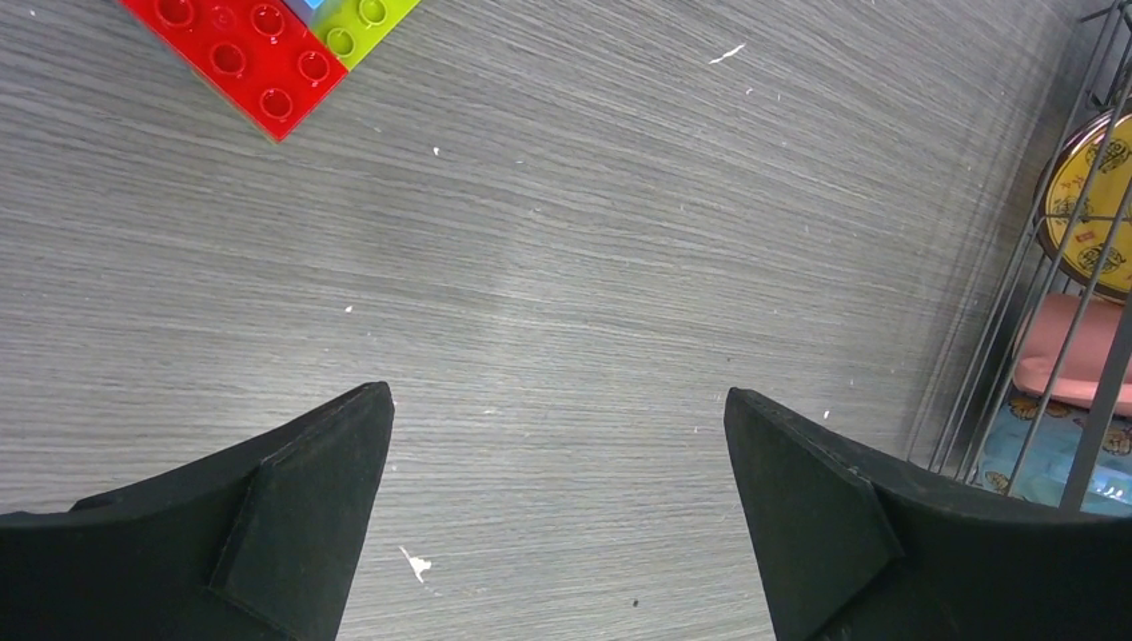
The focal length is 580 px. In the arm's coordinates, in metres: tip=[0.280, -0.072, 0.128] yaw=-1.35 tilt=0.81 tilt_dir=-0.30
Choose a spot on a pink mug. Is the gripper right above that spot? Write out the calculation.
Pink mug: at (1075, 387)
Going straight down, the gripper lands at: (433, 318)
Error right in the image ≈ 0.413 m
Error up in the image ≈ -0.068 m
Image right, in the arm's axes = (cos(yaw), sin(yaw)) = (cos(-1.35), sin(-1.35)) = (0.219, -0.976)
Image up, in the arm's axes = (-sin(yaw), cos(yaw)) = (0.976, 0.219)
Move = error right × image right + error up × image up = 0.413 × (0.219, -0.976) + (-0.068) × (0.976, 0.219) = (0.024, -0.418) m
Target = tip + move = (0.280, -0.072) + (0.024, -0.418) = (0.304, -0.490) m
Length of the move = √(0.024² + (-0.418)²) = 0.419 m
Lined up (within 0.02 m)? 0.419 ≥ 0.02, so no
